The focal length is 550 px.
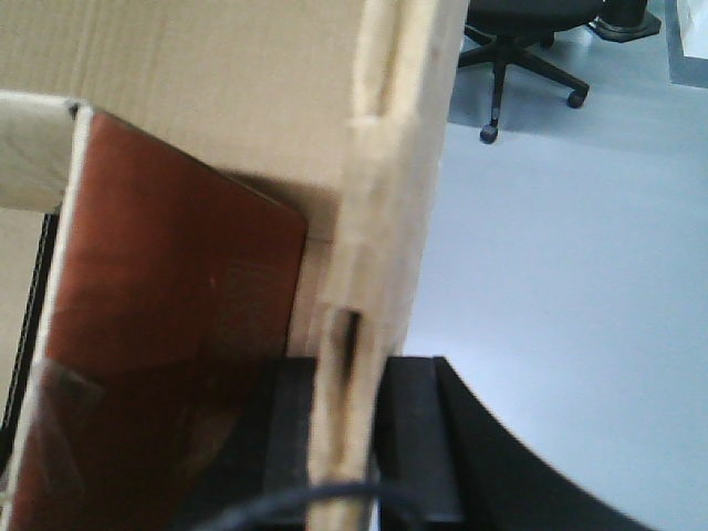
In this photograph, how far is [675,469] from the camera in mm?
1053

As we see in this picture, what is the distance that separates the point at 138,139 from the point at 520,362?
1152 millimetres

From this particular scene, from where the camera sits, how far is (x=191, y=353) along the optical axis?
0.174 meters

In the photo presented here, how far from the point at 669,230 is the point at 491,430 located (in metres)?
1.326

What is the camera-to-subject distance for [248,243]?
0.201 meters

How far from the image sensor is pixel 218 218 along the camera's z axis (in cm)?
18.3

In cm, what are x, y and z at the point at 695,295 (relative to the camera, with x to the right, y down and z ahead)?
(70.8, 10.3, 114.1)

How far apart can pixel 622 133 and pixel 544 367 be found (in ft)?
1.934

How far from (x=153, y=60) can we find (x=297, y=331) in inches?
6.35

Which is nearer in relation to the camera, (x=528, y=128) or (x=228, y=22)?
(x=228, y=22)

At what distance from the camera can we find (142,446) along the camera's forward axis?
0.516ft

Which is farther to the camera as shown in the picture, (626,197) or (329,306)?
(626,197)

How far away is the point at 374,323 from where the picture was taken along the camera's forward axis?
0.083 m

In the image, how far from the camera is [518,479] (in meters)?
0.072

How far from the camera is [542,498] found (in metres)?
0.068

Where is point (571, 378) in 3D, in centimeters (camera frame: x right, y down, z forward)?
(46.0, 28.1, 116.2)

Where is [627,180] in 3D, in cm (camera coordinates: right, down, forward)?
(62.9, -15.1, 126.2)

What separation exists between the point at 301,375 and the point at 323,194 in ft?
0.581

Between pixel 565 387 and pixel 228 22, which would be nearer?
pixel 228 22

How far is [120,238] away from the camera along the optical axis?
0.446ft

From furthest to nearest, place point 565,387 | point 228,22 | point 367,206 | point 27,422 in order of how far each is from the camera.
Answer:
point 565,387
point 228,22
point 27,422
point 367,206

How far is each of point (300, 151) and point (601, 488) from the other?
1.147 metres

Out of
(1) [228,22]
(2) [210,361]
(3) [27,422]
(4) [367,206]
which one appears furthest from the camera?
(1) [228,22]
